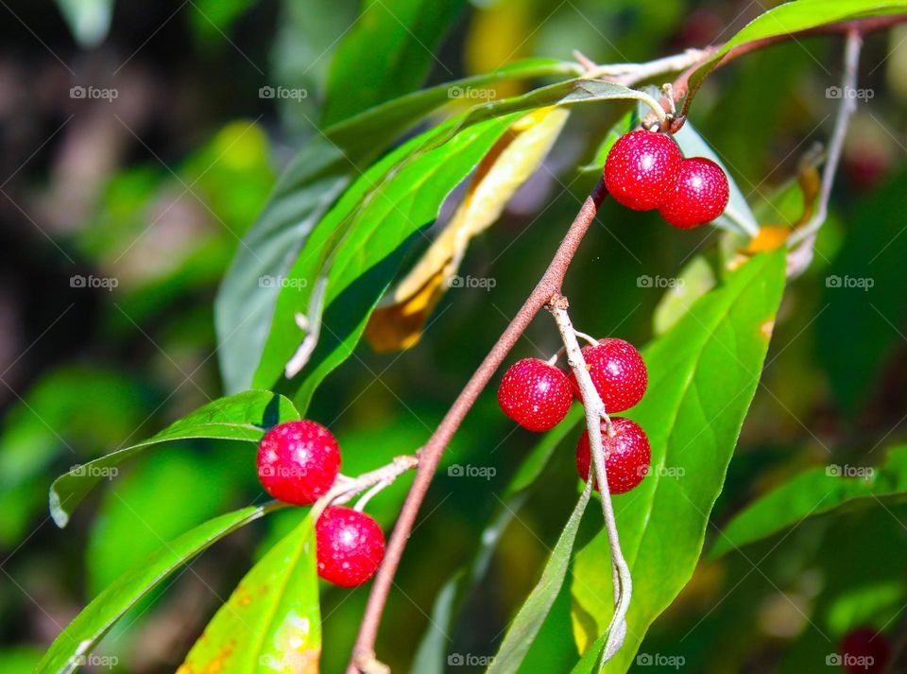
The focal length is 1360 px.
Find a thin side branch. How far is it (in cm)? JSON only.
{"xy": [600, 475], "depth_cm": 11.1}
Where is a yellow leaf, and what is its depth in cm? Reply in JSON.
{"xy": [462, 229], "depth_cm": 14.6}
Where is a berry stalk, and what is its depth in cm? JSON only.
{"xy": [456, 419], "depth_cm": 12.1}
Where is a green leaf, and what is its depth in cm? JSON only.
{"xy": [680, 450], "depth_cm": 13.6}
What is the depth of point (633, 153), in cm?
11.9
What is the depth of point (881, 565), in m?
0.166
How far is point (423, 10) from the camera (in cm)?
16.3
